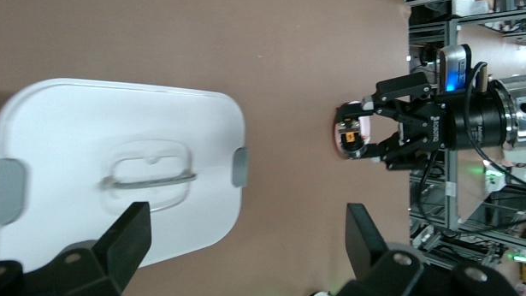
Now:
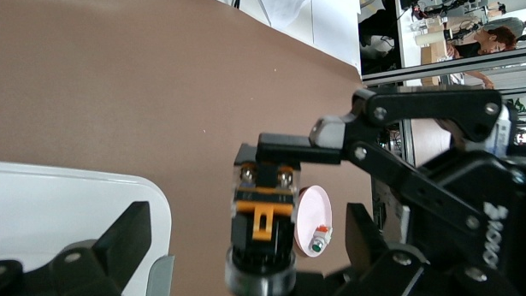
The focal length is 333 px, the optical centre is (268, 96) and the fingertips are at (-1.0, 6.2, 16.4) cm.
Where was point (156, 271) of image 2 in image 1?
[237, 157]
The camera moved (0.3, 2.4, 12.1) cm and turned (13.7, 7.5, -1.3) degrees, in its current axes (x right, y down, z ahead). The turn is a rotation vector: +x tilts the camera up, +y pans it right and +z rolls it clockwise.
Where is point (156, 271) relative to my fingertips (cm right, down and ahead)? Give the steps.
Match in image 1: (237, 157)
Lens distortion: small, but the point shifts too little to triangulate reliably
Estimated depth ≈ 36.4 cm
Right of the camera ≈ -12.5 cm
Down from the camera ≈ 19.4 cm
Offset = (right, down, depth) − fingertips = (-12.5, 19.4, 36.4) − (-1.0, 6.2, 16.4) = (-11.5, 13.2, 20.0) cm
Would closing now pinch that exact spot? no
